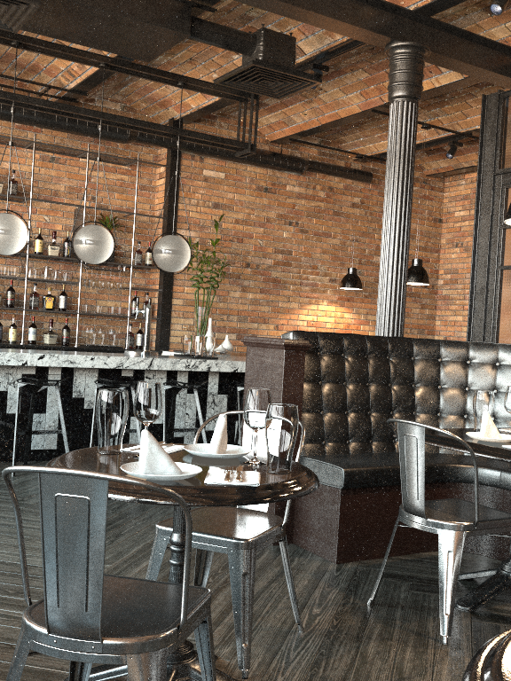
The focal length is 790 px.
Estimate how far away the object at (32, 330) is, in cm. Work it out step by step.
Edge pixels: (32, 316), (32, 344)
True span ≈ 30.0 cm
Span in pixels = 344 - 316 = 28 px
Distance from the camera = focal length * true span / span in pixels = 790 * 30.0 / 28 = 846.4 cm
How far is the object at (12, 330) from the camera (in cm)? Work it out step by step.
Edge pixels: (13, 317), (13, 344)
True span ≈ 28.1 cm
Span in pixels = 344 - 317 = 27 px
Distance from the camera = focal length * true span / span in pixels = 790 * 28.1 / 27 = 822.2 cm
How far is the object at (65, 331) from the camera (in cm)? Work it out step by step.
Edge pixels: (66, 320), (65, 346)
True span ≈ 27.8 cm
Span in pixels = sqrt((66 - 65)^2 + (346 - 320)^2) = 26 px
Distance from the camera = focal length * true span / span in pixels = 790 * 27.8 / 26 = 844.7 cm
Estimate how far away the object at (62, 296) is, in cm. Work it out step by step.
Edge pixels: (64, 284), (63, 311)
True span ≈ 28.9 cm
Span in pixels = sqrt((64 - 63)^2 + (311 - 284)^2) = 27 px
Distance from the camera = focal length * true span / span in pixels = 790 * 28.9 / 27 = 845.6 cm
